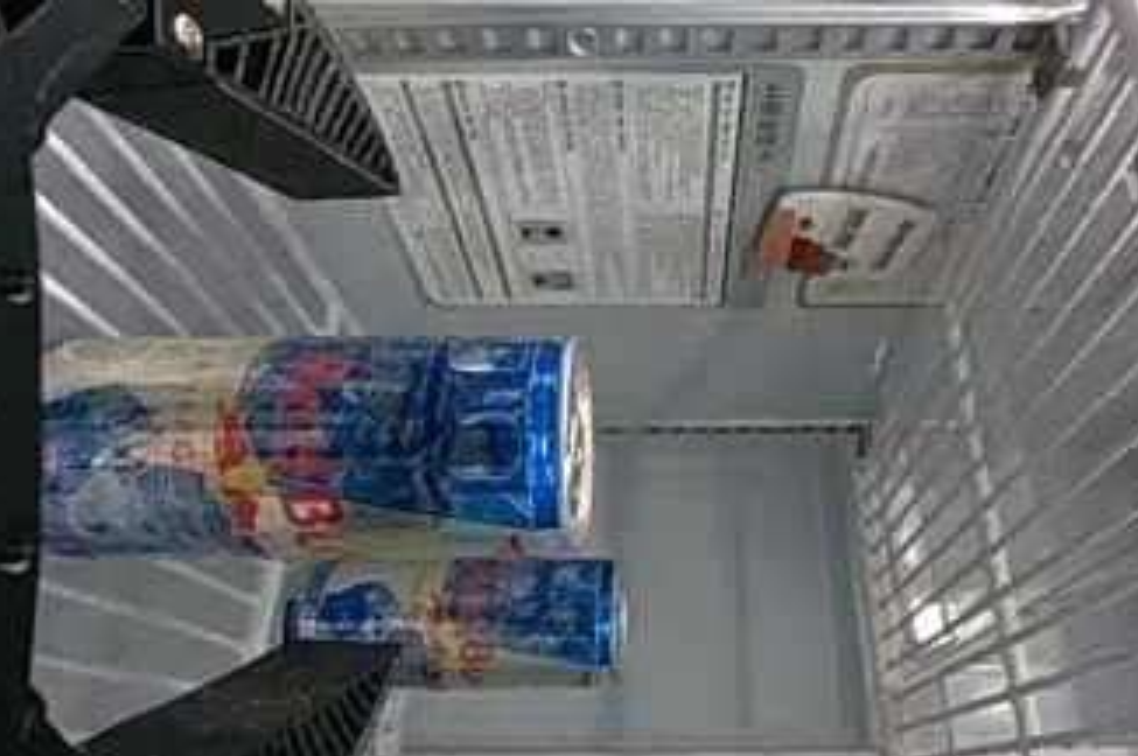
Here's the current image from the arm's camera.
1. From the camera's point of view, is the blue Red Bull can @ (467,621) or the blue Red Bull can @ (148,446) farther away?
blue Red Bull can @ (467,621)
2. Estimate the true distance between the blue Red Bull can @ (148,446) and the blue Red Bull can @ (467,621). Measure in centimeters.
15.8
